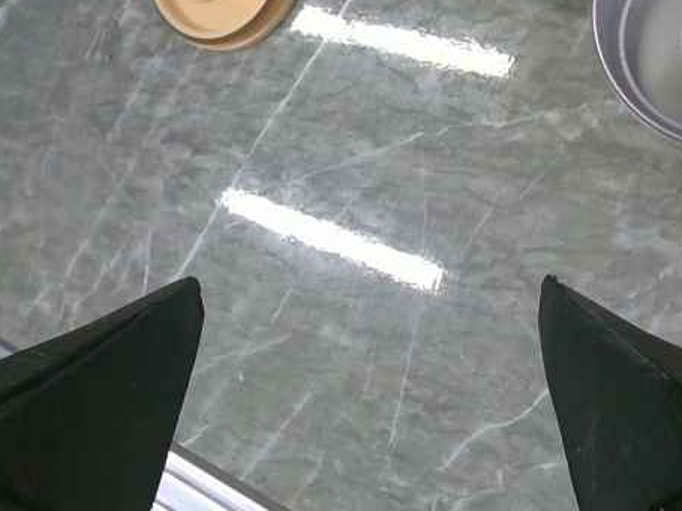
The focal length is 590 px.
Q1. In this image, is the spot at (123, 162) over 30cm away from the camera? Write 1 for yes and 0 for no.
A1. 1

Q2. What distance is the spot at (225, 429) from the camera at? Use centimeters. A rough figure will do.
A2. That's 43cm.

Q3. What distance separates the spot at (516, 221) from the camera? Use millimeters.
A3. 312mm or so.

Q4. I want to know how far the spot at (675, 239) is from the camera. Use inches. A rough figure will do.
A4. That's 11in.

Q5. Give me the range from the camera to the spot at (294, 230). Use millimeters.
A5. I'd say 377mm.

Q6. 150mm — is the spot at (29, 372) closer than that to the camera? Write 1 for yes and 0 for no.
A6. 1

